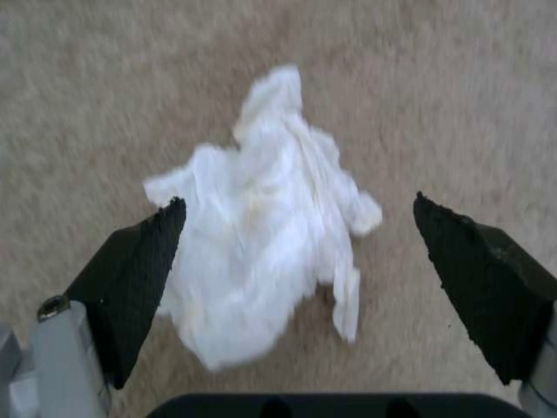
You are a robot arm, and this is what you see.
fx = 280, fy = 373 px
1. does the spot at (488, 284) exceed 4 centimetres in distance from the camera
yes
